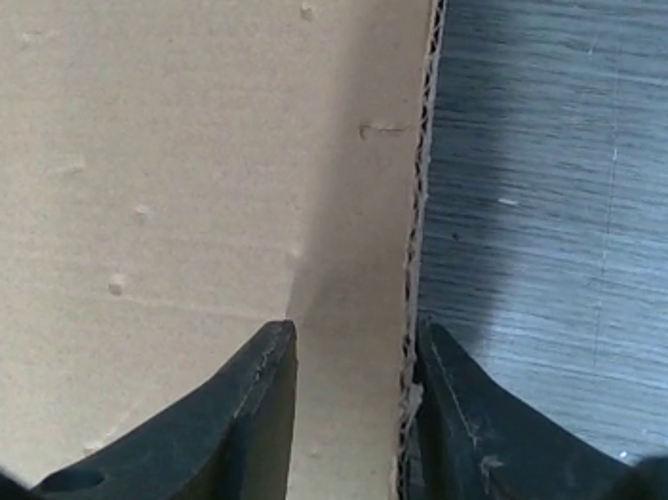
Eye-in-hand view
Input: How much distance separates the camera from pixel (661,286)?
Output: 175 mm
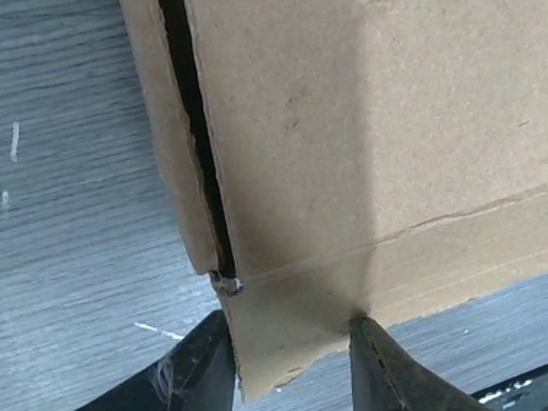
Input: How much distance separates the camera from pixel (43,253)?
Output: 165 mm
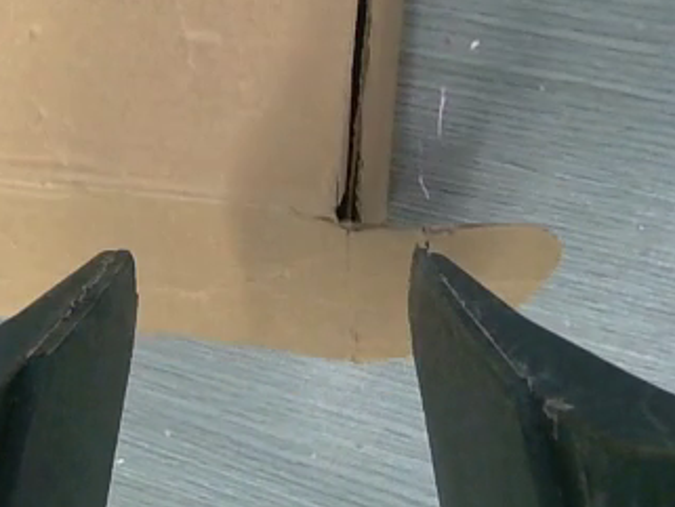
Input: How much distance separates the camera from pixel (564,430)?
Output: 74 mm
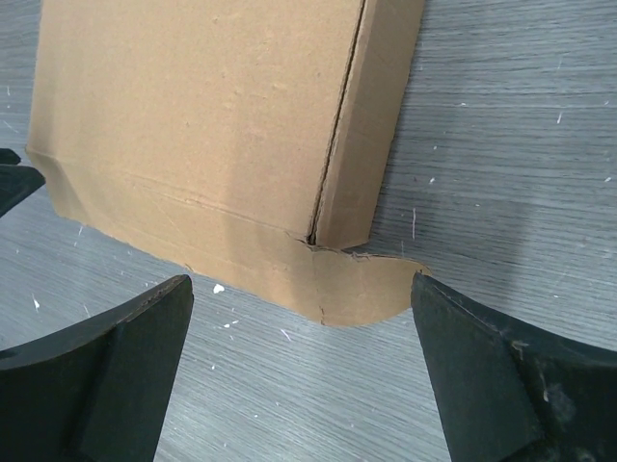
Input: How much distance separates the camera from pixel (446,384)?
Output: 113 mm
